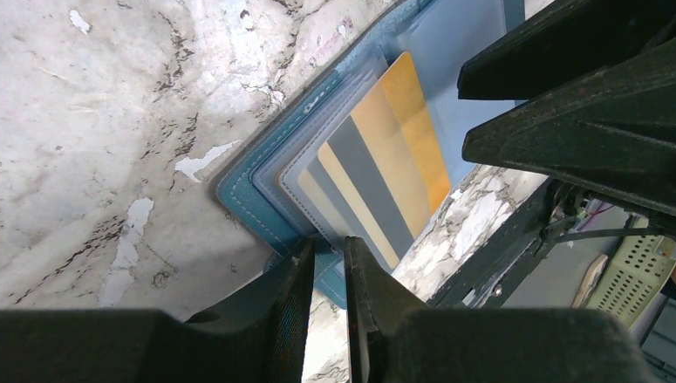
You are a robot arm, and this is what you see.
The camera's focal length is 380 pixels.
Question: Along the viewing direction, how far away is the spot at pixel [440, 165]? A rough figure will do.
Answer: 179 mm.

Question: Depth of the spot at pixel [658, 23] from the viewer? A rough figure will do.
Answer: 125 mm.

Question: I'd like to know which is nearer the camera: the spot at pixel [304, 160] or the spot at pixel [393, 181].
Answer: The spot at pixel [304, 160].

Question: For this image, determine the depth of the spot at pixel [338, 170]. A rough figure will do.
Answer: 132 mm.

